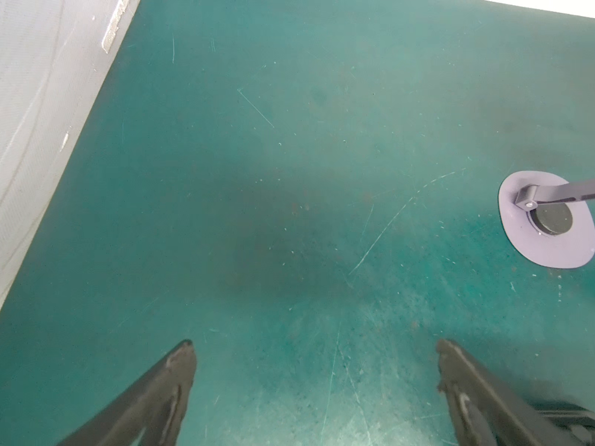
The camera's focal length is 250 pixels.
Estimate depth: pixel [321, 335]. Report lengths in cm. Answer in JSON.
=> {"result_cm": 18.2}
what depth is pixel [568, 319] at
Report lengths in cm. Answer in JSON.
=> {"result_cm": 18.0}
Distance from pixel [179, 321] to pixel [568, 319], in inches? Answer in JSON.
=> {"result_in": 11.5}
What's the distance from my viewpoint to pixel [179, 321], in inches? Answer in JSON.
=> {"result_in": 7.3}
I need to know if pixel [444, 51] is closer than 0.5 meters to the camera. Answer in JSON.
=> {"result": true}
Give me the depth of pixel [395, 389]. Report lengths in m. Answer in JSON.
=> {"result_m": 0.171}
